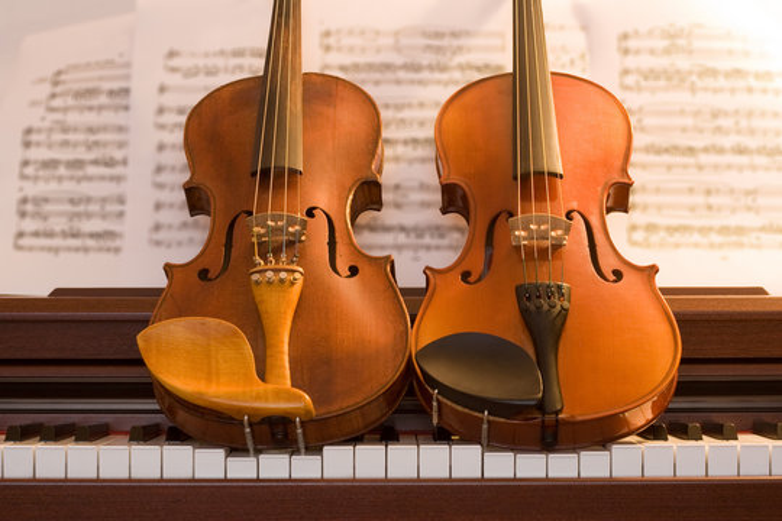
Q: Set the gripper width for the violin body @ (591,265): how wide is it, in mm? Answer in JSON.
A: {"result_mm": 186}
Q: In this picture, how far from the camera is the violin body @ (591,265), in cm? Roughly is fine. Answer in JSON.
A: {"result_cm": 65}
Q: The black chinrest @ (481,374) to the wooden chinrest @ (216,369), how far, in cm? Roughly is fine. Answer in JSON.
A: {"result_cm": 19}
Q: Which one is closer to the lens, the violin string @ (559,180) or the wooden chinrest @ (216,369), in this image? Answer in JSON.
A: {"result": "wooden chinrest"}
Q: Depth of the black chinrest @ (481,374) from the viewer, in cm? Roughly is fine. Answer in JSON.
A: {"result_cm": 57}
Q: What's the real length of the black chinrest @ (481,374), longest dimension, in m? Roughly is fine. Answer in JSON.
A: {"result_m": 0.09}
